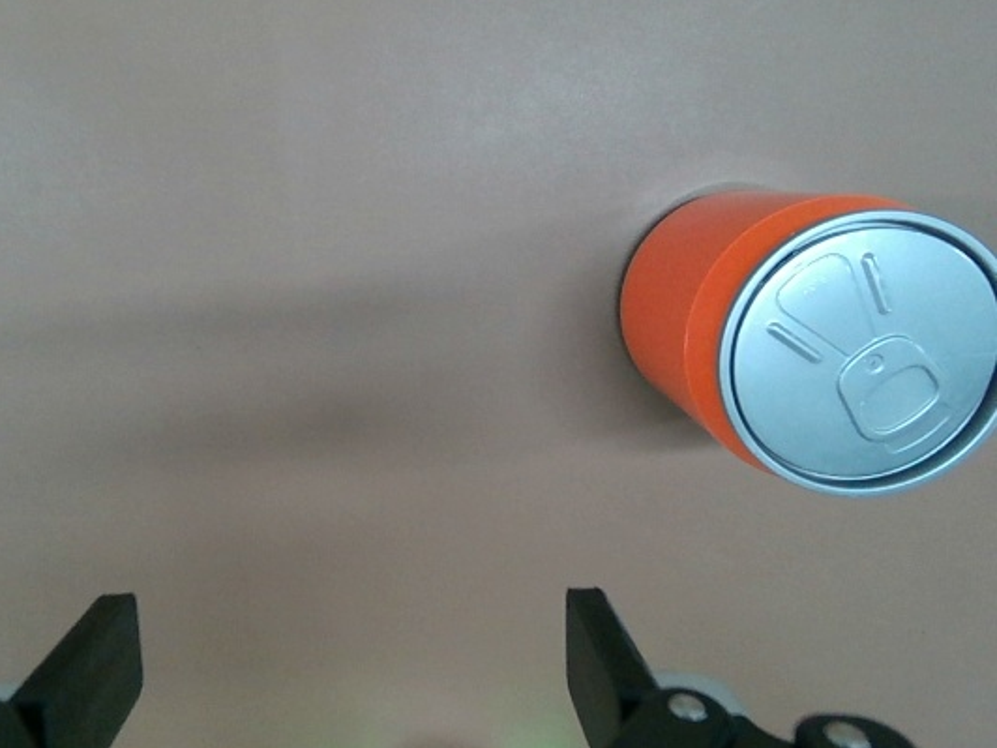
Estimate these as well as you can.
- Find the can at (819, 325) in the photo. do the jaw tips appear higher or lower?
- The jaw tips are lower in the photo.
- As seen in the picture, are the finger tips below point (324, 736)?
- No.
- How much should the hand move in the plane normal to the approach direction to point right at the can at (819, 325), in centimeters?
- It's 24.8 cm right and 3.8 cm up.
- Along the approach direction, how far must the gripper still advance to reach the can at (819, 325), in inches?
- Looks like 9.7 in.
